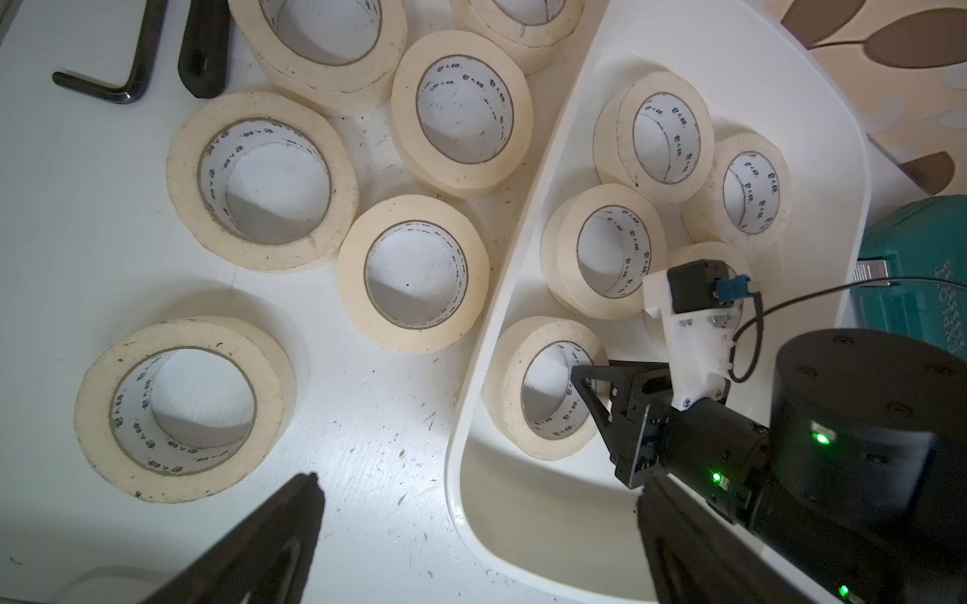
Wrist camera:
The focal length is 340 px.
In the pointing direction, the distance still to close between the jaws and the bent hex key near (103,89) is 20.2 cm.
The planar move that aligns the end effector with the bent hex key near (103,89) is 25.6 cm to the left and 10.4 cm up.
